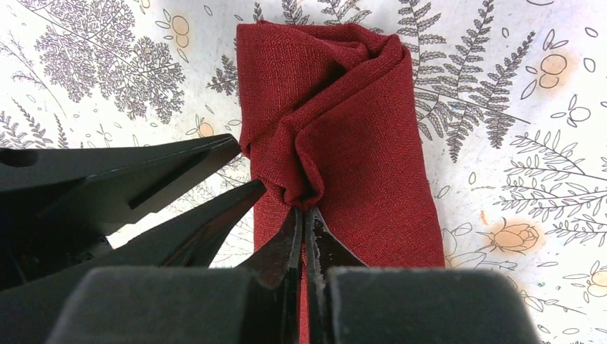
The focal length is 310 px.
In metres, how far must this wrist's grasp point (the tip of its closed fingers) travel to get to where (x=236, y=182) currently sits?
0.070

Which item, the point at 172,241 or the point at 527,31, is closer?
the point at 172,241

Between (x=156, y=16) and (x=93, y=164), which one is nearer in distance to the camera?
(x=93, y=164)

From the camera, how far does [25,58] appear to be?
218mm

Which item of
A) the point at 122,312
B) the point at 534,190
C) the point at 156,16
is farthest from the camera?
the point at 156,16

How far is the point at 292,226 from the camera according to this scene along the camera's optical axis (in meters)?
0.115

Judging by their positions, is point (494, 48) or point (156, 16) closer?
point (494, 48)

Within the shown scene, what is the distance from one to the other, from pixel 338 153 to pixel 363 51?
4.3 centimetres

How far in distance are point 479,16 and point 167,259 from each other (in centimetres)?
15.2

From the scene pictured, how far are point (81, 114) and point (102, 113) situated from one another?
0.070ft

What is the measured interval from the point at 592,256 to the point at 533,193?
0.141 feet

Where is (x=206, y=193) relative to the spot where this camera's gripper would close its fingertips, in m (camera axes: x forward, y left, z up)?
(0.063, 0.068, 0.006)

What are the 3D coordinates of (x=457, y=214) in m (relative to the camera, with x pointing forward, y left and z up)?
(0.163, -0.079, -0.021)

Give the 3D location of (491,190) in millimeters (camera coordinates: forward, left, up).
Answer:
(152, -92, -7)

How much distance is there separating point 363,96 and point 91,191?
0.105 m

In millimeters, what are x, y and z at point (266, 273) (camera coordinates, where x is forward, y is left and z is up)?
(73, 9, -23)

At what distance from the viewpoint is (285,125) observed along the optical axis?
0.133 metres

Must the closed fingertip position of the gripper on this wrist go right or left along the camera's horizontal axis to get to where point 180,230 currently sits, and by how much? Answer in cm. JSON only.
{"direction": "left", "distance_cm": 4.3}

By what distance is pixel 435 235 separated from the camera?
0.514 feet

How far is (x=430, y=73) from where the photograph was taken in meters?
0.141

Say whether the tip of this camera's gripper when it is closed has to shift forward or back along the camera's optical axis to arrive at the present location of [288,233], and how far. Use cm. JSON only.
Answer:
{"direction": "back", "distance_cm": 4.3}

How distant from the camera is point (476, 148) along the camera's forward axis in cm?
14.7

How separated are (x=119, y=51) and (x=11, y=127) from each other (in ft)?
0.488

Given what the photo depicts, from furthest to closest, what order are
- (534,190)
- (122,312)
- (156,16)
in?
(156,16), (534,190), (122,312)

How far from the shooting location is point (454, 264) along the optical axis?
0.570 ft

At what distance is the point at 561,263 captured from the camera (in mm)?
155

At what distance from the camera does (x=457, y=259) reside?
17.2 centimetres
